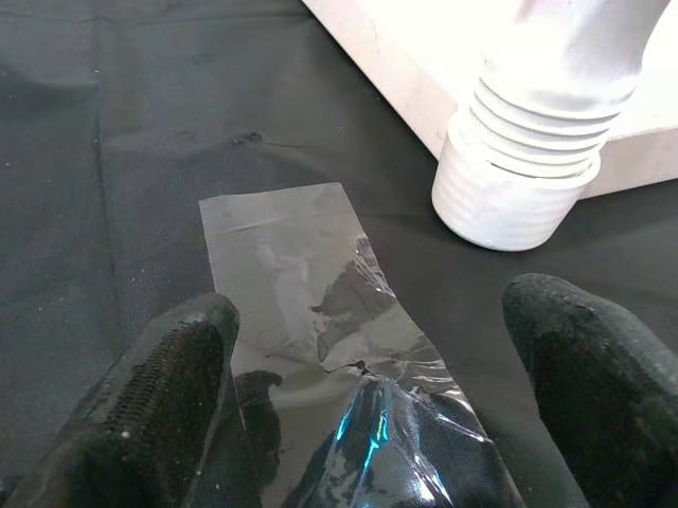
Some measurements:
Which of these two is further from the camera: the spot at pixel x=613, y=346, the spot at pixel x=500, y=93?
the spot at pixel x=500, y=93
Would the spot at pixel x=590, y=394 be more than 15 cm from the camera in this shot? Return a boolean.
false
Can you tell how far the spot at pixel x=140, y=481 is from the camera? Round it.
about 6 cm
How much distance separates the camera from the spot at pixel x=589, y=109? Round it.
about 13 cm
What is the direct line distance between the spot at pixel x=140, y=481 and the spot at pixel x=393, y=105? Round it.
about 21 cm
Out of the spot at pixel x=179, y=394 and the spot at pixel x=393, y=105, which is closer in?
the spot at pixel x=179, y=394
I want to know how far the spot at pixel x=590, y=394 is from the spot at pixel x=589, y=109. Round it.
about 9 cm
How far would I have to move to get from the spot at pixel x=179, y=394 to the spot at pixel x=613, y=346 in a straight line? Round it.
about 7 cm
